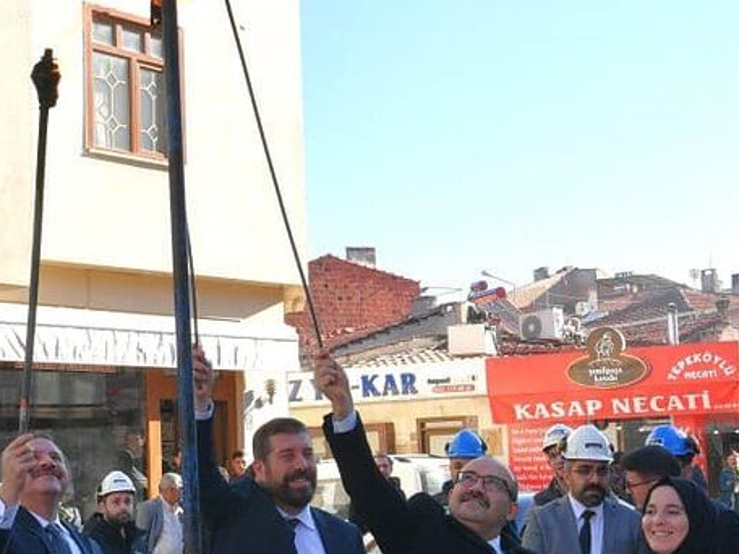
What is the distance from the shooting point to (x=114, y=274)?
16526 millimetres

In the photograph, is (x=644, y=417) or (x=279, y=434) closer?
(x=279, y=434)

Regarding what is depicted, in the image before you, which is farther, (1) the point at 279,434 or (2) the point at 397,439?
(2) the point at 397,439

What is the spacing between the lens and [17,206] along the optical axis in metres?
14.5

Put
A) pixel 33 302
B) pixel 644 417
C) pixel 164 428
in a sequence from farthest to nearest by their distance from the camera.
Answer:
1. pixel 644 417
2. pixel 164 428
3. pixel 33 302

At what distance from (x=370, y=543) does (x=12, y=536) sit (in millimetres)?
12568

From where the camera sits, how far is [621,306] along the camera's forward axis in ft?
182

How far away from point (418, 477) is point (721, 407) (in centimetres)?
784

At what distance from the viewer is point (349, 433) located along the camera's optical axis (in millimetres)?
4705

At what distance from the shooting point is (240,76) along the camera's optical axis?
17.9 meters

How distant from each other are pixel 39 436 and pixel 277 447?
857 millimetres

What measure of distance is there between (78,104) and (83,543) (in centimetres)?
1124

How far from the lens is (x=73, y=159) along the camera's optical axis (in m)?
15.7

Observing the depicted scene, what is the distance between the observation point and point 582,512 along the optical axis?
7182 millimetres

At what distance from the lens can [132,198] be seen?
645 inches

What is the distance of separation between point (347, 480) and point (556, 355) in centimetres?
2391

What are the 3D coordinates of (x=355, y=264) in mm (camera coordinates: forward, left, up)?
(39542, 410, 333)

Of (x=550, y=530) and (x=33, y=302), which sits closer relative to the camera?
(x=33, y=302)

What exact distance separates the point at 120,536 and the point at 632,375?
17.3 meters

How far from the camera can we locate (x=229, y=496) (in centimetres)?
521

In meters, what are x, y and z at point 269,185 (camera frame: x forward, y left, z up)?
(17.99, 1.27, 1.16)

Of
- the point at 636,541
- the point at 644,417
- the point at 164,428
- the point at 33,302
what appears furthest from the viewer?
the point at 644,417

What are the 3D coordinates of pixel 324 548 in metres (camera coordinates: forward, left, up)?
(5.16, 0.16, -0.98)
